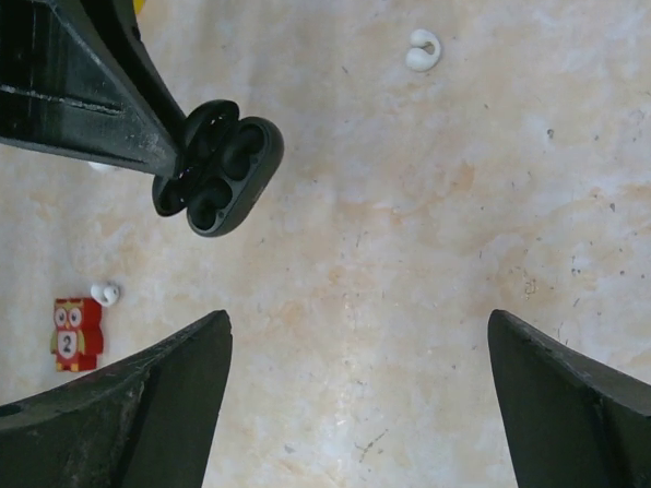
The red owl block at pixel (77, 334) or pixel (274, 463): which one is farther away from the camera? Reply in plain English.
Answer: As for the red owl block at pixel (77, 334) and pixel (274, 463), the farther away is the red owl block at pixel (77, 334).
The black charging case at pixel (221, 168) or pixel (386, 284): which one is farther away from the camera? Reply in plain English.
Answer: As for the black charging case at pixel (221, 168) and pixel (386, 284), the farther away is pixel (386, 284).
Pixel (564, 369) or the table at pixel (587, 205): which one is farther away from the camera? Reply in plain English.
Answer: As for pixel (564, 369) and the table at pixel (587, 205), the farther away is the table at pixel (587, 205).
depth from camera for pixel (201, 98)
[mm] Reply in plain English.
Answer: Measured from the camera, pixel (201, 98) is 429mm away.
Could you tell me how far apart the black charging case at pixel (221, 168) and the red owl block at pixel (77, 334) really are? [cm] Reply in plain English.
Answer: The distance of the black charging case at pixel (221, 168) from the red owl block at pixel (77, 334) is about 31.7cm.
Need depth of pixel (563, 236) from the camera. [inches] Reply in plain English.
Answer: The camera is separated from pixel (563, 236) by 10.3in.
